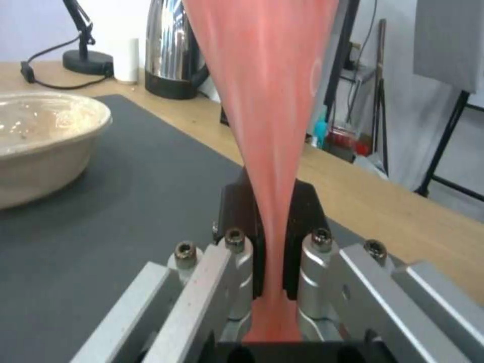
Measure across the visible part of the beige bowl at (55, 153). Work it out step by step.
Real span: about 13.9 cm
Opposite edges: (55, 93), (55, 190)
Span in the image = 190 - 93 = 97 px
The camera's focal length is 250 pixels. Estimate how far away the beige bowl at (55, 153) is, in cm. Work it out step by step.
Depth = focal length * real span / span in the image = 250 * 13.9 / 97 = 35.8 cm
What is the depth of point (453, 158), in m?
2.21
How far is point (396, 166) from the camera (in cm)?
251.7
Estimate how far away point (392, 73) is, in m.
2.34
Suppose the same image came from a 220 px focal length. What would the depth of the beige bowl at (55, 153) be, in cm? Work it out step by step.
Depth = focal length * real span / span in the image = 220 * 13.9 / 97 = 31.5 cm
